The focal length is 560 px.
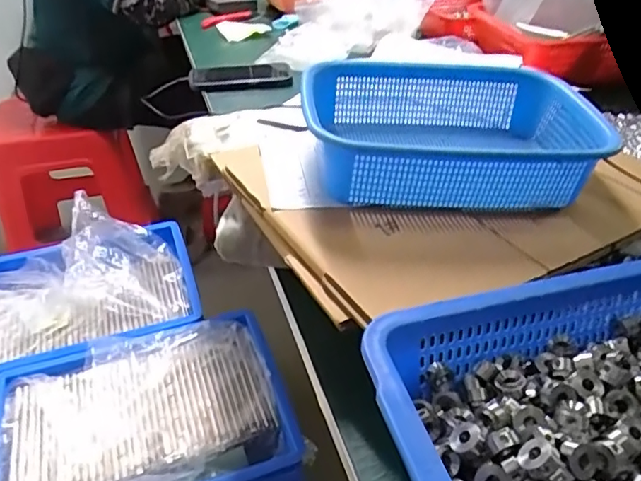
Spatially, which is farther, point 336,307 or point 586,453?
point 336,307

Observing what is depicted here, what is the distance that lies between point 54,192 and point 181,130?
124.0 cm

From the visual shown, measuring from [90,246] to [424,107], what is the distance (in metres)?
0.625

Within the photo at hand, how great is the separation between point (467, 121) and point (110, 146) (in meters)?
1.056

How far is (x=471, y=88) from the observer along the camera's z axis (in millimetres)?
627

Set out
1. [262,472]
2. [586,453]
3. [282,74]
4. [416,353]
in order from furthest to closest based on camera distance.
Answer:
[282,74] > [262,472] > [416,353] > [586,453]

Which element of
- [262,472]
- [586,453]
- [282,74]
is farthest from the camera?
[282,74]

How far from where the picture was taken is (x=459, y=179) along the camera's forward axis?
1.604ft

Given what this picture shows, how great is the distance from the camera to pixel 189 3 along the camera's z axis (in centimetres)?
109.9

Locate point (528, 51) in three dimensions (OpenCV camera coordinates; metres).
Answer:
(0.306, -0.278, 0.832)

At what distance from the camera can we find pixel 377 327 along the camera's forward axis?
1.182 ft

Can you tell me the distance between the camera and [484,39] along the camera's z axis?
0.996 meters

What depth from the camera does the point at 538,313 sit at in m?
0.396

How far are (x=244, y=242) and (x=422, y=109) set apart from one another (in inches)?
10.25

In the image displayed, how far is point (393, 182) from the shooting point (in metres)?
0.492

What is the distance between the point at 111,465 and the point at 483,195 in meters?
0.604

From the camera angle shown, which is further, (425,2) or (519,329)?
(425,2)

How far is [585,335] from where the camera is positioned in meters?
0.413

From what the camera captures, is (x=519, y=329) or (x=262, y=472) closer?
(x=519, y=329)

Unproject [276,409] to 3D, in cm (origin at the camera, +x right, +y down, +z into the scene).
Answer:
(-6.4, 24.8, 82.8)

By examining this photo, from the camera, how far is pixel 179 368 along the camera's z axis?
0.868m

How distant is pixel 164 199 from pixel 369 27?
3.481 feet

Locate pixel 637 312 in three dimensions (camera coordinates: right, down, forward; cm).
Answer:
(23.5, 5.3, 41.8)
